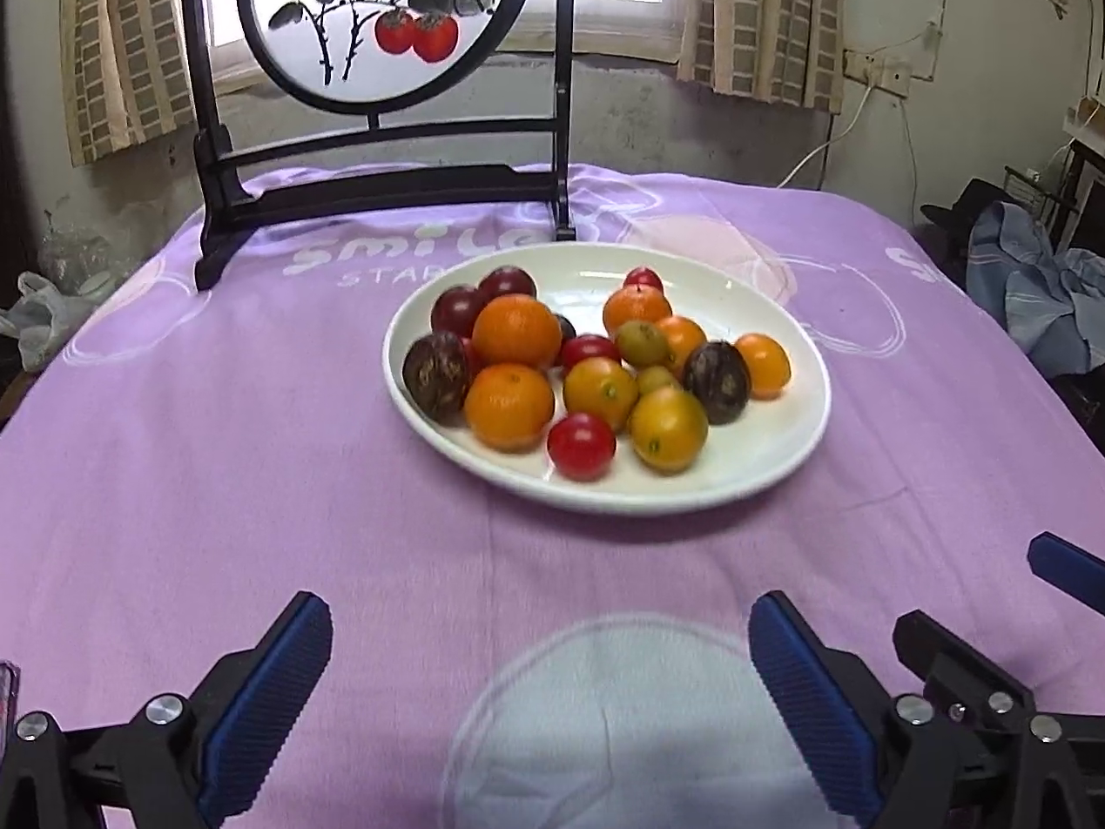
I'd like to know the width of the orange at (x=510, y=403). Approx. 4.0 cm
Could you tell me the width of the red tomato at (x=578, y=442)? Approx. 3.0 cm
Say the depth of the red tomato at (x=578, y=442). Approx. 23.8 cm
